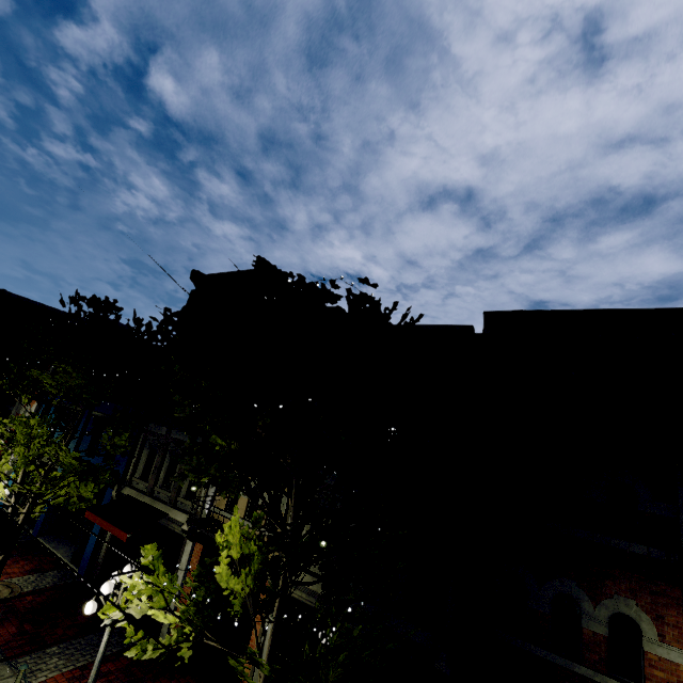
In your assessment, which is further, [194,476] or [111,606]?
[194,476]

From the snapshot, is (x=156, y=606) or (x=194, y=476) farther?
(x=194, y=476)

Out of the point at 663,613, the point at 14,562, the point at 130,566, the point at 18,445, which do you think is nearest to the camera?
the point at 663,613

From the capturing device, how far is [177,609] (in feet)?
38.4

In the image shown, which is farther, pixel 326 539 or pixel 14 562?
pixel 14 562

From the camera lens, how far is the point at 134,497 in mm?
14414

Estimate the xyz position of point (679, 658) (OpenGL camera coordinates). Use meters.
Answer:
(6.27, -5.89, -6.34)

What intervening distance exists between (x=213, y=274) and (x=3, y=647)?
571 inches

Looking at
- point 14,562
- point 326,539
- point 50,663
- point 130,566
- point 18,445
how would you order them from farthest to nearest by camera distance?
point 14,562
point 18,445
point 50,663
point 130,566
point 326,539

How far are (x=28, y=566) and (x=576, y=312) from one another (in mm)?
22416

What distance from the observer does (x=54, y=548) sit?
1614cm

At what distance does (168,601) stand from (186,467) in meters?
2.57

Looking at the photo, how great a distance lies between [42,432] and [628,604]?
59.2 feet

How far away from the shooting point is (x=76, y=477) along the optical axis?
1318 centimetres

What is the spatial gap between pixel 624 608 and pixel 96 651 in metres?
14.2

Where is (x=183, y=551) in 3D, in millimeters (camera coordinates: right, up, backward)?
(-5830, -7714, -12562)

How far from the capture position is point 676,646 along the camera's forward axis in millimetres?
6414

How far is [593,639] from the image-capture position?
695 centimetres

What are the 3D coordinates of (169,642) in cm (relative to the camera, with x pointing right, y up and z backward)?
(-299, -523, -593)

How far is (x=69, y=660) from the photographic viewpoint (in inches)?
390

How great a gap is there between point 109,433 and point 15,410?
1695 centimetres

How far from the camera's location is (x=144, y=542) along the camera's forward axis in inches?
569

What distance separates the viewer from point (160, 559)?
19.3ft
